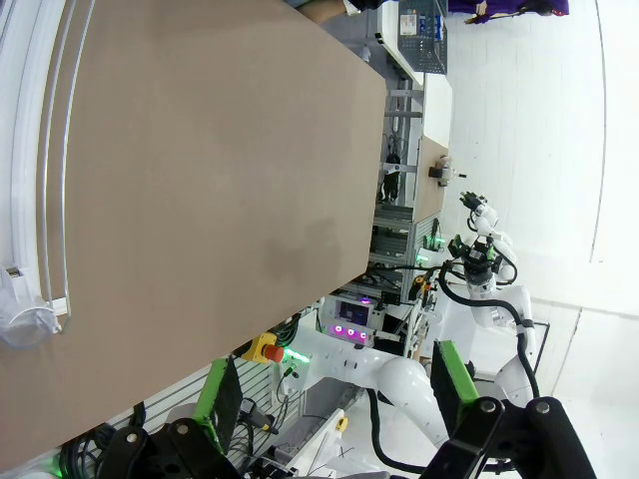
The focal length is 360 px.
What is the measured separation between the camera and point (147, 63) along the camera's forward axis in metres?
0.328

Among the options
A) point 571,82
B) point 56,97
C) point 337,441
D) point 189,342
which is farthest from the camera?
point 571,82

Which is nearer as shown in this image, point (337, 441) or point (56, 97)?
point (56, 97)

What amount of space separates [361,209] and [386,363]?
42.7 centimetres

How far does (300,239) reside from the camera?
2.375 ft

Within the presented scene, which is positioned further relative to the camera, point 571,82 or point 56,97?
point 571,82

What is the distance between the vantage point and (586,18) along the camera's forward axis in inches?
118.25

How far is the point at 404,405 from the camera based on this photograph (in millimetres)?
830

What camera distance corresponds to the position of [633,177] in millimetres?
3122

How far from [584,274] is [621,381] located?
1562 mm

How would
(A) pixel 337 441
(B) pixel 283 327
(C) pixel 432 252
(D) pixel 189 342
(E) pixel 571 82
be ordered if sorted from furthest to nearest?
(E) pixel 571 82 > (C) pixel 432 252 > (A) pixel 337 441 > (B) pixel 283 327 > (D) pixel 189 342

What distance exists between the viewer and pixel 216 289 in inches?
20.60

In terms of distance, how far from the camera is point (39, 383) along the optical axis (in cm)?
27.4

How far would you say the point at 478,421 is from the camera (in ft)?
0.348

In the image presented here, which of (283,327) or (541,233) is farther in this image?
(541,233)

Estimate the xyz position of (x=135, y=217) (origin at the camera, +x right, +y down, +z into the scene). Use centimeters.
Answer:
(-21.8, -4.7, 36.9)

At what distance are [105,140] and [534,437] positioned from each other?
0.409 m

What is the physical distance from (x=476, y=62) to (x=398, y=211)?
2.518m

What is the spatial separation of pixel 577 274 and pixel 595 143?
1.615 metres

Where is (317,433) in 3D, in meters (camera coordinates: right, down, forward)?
(-0.035, 0.599, 1.137)

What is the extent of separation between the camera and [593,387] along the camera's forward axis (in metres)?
3.541

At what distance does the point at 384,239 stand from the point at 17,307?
9.667 ft

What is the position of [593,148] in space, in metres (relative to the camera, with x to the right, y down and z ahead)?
(3.180, -1.317, 3.342)
